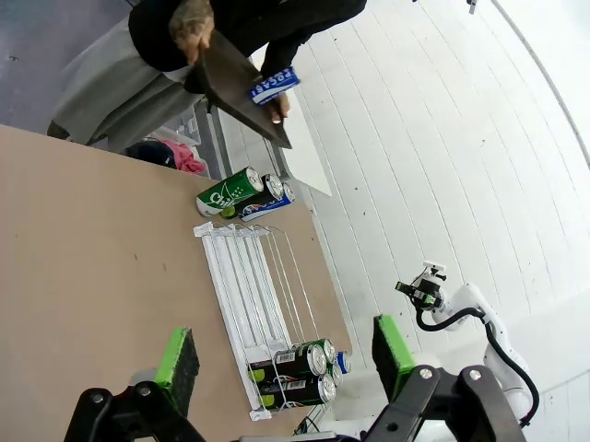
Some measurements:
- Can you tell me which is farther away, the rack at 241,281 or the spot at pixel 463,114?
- the spot at pixel 463,114
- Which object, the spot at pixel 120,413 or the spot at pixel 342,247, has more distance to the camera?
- the spot at pixel 342,247
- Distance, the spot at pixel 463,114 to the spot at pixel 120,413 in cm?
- 232.5 cm
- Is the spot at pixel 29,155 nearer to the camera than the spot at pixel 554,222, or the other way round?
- the spot at pixel 29,155
